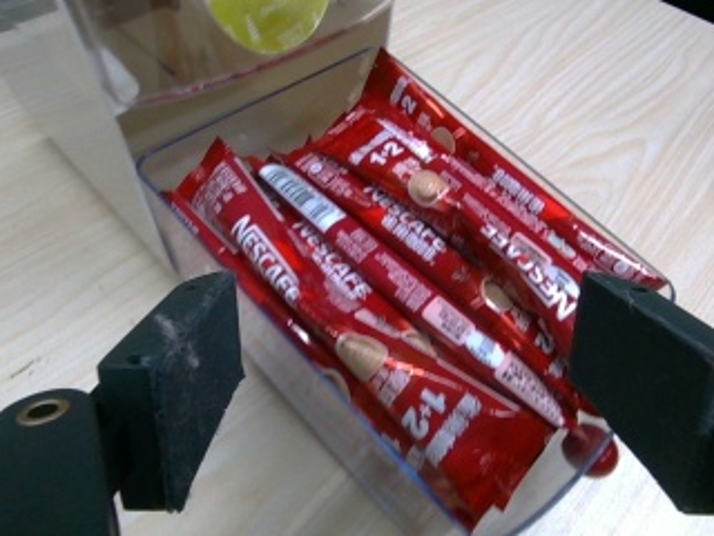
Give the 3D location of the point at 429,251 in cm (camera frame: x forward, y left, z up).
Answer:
(17.3, -2.6, 0.6)

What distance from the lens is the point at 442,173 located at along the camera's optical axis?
18.8cm

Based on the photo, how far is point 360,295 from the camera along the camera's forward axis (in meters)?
0.162

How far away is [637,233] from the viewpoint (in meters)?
0.275

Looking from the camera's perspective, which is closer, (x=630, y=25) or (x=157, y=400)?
(x=157, y=400)

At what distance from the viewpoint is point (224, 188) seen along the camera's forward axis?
0.561ft

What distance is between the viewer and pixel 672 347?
72mm

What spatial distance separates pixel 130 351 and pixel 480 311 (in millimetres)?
125

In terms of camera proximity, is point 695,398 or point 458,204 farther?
point 458,204

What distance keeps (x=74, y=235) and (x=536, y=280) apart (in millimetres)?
218

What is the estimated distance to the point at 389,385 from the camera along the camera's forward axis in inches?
4.97

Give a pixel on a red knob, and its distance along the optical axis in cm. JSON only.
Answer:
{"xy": [587, 445], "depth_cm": 15.6}

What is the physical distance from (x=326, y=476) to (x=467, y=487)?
8.2 cm

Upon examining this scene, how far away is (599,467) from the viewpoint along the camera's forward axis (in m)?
0.163

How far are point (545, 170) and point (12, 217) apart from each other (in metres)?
0.300

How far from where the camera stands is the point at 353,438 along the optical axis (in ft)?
0.523

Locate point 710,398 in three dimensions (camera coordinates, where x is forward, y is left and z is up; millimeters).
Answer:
(65, -49, -18)

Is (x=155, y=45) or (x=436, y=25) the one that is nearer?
(x=155, y=45)
